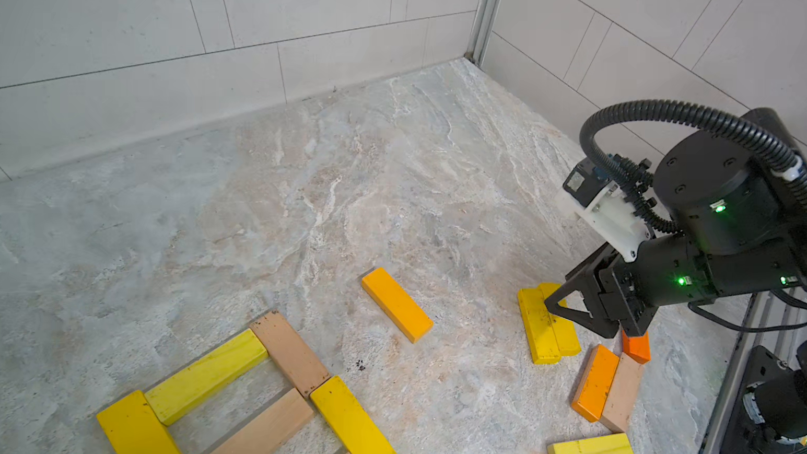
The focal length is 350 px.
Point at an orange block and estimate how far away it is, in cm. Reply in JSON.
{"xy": [603, 362], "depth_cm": 41.1}
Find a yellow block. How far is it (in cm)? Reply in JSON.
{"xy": [182, 393], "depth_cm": 29.0}
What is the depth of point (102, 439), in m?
0.270
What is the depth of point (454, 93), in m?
0.674
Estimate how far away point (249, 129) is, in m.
0.486
